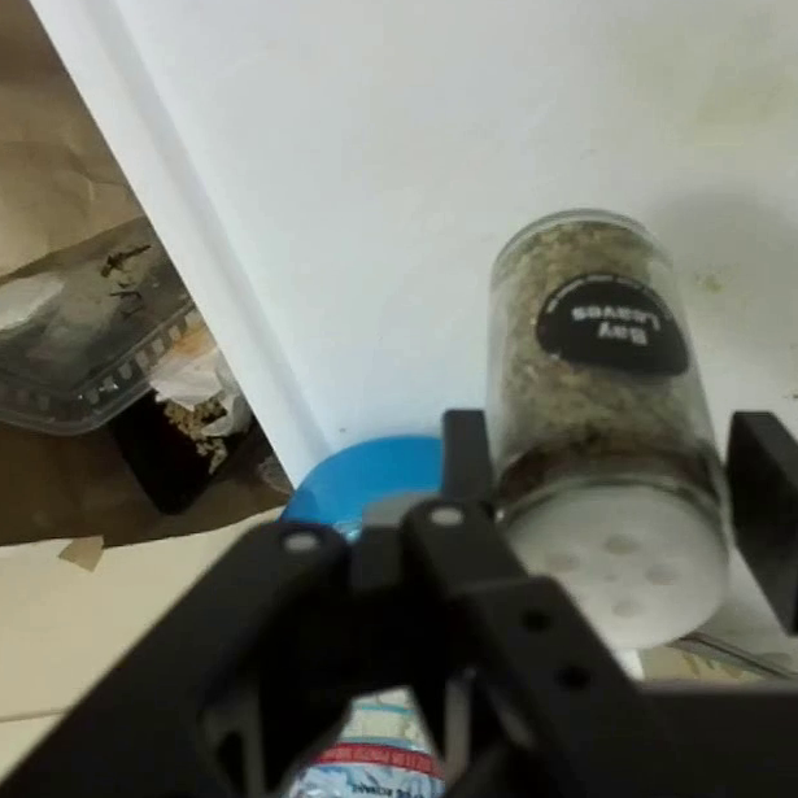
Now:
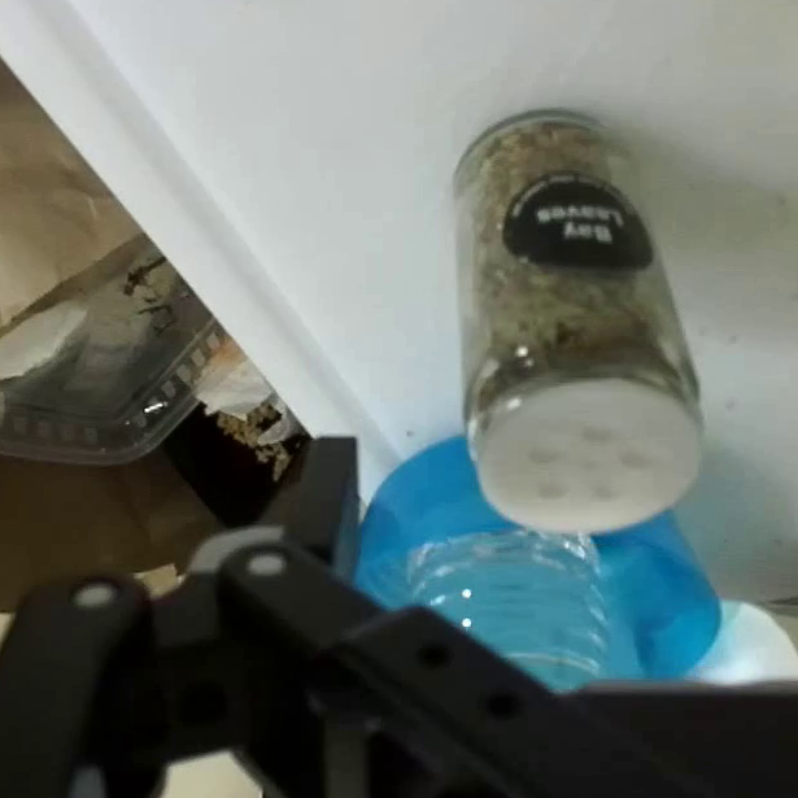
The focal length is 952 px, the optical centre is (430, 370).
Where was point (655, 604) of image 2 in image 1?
hidden
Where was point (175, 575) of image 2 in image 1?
[104, 544]
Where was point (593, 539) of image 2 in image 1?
hidden
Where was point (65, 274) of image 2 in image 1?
[55, 246]
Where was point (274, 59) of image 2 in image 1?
[282, 96]
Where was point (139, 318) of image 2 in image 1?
[109, 300]
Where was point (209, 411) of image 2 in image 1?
[159, 399]
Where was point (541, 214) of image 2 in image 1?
moved
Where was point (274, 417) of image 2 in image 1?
[219, 413]
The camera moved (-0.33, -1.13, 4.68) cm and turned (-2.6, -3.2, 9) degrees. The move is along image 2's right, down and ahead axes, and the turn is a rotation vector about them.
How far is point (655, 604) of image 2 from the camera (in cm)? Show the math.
In image 1: hidden, so can't triangulate
Estimated depth ≈ 31.9 cm
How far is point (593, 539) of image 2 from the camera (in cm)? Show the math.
In image 1: hidden, so can't triangulate
Estimated depth ≈ 31.4 cm
